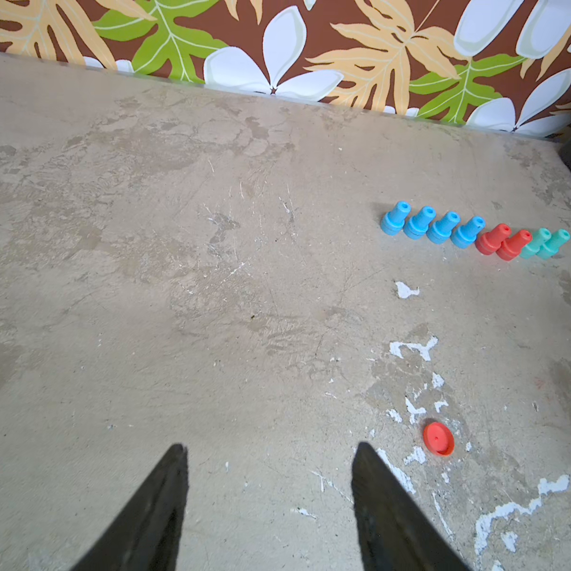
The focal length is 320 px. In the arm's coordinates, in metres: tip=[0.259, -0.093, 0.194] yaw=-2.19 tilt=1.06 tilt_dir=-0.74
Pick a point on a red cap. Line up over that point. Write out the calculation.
Red cap: pixel (437, 435)
Spot straight below the gripper: (224, 487)
Gap right in the image ≈ 0.194 m
Gap up in the image ≈ 0.039 m
Image right, in the arm's axes = (cos(yaw), sin(yaw)) = (cos(-2.19), sin(-2.19)) = (-0.580, -0.814)
Image up, in the arm's axes = (-sin(yaw), cos(yaw)) = (0.814, -0.580)
Move = gap right * image right + gap up * image up = 0.194 * (-0.580, -0.814) + 0.039 * (0.814, -0.580) = (-0.081, -0.181) m
Target = tip + move = (0.259, -0.093) + (-0.081, -0.181) = (0.178, -0.274) m
Length of the move = sqrt((-0.081)^2 + (-0.181)^2) = 0.198 m
Lined up already (within 0.02 m)? 0.198 >= 0.02, so no
